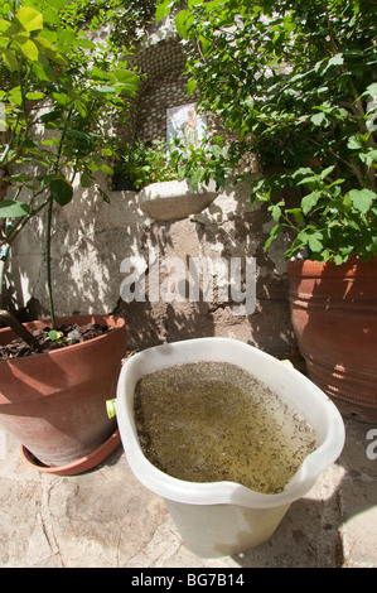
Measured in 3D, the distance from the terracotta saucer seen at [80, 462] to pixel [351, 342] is 0.709 meters.
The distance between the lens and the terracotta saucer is 0.795 meters.
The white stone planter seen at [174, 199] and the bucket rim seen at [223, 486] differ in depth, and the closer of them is the bucket rim.
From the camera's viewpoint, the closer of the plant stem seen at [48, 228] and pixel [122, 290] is the plant stem seen at [48, 228].
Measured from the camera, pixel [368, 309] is 0.727 meters away.
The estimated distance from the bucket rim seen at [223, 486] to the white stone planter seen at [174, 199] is 0.920 meters.
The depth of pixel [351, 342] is 0.757 meters.
